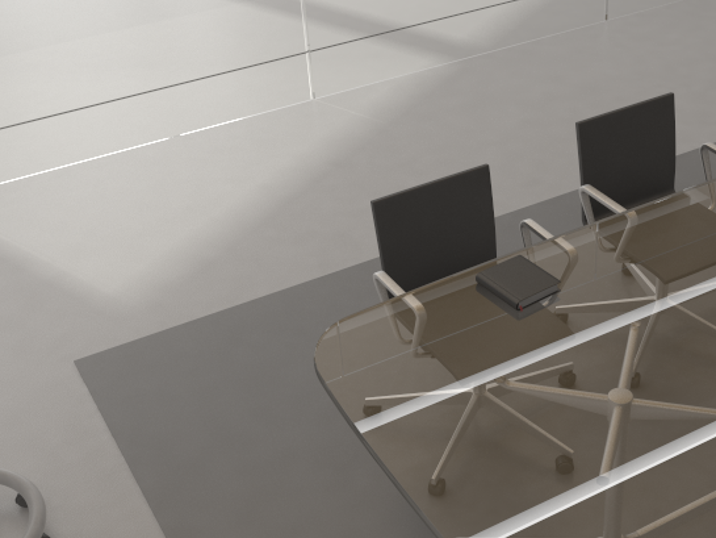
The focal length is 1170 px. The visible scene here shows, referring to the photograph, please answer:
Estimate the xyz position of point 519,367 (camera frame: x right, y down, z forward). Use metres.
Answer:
(0.41, 0.25, 2.95)

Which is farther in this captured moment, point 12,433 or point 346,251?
point 346,251

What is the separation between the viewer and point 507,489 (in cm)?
260

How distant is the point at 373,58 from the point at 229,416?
8.81 feet

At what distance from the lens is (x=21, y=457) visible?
3930 mm

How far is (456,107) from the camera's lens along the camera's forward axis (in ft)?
19.3

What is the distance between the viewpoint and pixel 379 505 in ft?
11.8

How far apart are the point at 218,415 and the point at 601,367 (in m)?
1.56

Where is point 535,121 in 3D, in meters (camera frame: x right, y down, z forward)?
(0.87, -0.72, 5.68)

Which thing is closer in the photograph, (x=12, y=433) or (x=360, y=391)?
(x=360, y=391)

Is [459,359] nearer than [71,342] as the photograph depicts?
Yes

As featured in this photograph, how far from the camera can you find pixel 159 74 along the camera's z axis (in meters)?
5.61

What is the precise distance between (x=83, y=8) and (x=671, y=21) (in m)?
3.32

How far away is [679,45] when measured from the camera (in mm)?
6332

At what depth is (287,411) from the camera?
4003 millimetres

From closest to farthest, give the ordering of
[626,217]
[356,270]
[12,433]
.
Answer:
[626,217]
[12,433]
[356,270]

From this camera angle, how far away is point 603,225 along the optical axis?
11.4 ft

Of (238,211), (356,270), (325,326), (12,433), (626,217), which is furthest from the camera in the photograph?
(238,211)

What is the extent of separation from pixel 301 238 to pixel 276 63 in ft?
4.27

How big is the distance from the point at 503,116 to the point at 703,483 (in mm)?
3423

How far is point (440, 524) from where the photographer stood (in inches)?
99.6

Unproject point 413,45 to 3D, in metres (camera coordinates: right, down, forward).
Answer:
(0.29, -1.19, 6.17)

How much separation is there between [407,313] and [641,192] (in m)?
1.35
